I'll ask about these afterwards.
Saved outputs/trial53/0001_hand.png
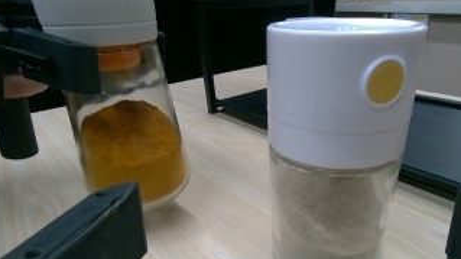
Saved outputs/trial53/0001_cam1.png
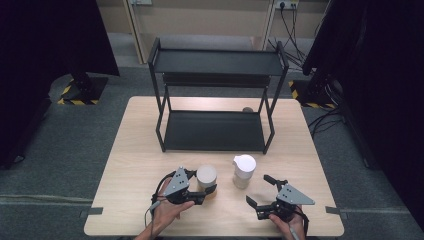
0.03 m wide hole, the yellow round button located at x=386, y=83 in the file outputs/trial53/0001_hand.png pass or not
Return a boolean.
True
